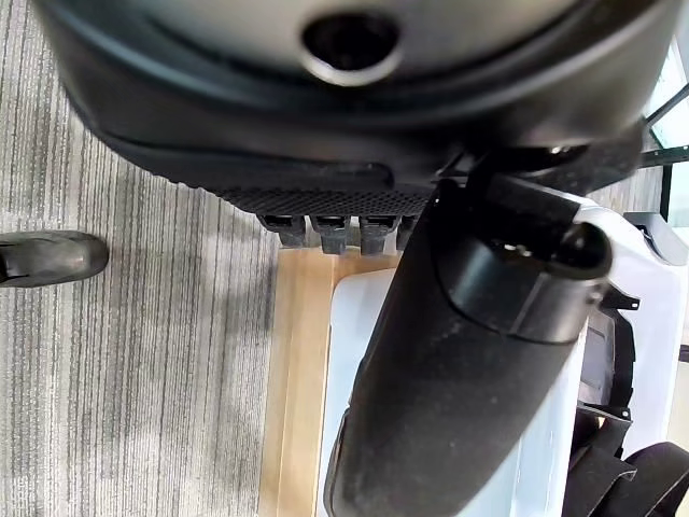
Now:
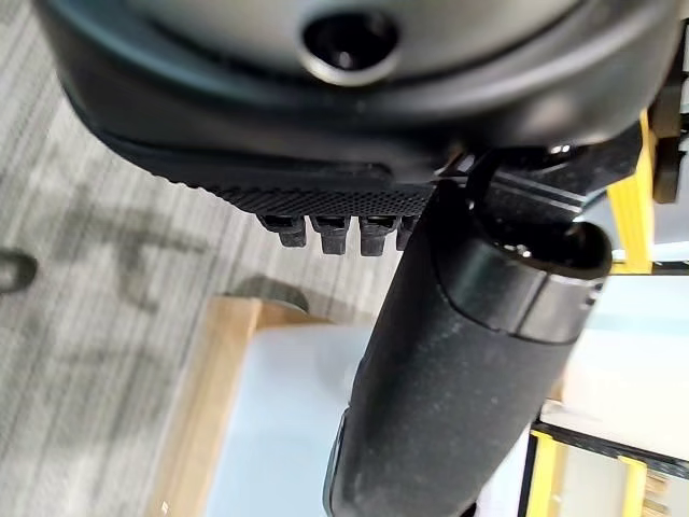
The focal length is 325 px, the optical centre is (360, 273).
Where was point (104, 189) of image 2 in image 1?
hidden
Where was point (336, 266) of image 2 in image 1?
hidden
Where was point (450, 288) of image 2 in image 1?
on the gripper
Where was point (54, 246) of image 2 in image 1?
[116, 221]
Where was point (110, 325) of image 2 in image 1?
[191, 294]
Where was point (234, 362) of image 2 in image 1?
[318, 315]
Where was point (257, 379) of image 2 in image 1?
[348, 331]
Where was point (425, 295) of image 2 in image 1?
on the gripper
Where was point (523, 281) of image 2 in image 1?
moved
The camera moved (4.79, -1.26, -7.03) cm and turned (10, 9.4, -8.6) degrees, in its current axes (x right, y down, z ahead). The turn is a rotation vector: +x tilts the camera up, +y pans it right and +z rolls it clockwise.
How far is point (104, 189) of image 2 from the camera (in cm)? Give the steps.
Same point in image 1: hidden, so can't triangulate
Depth ≈ 50.3 cm
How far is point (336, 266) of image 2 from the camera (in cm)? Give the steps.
Same point in image 1: hidden, so can't triangulate
Depth ≈ 85.8 cm
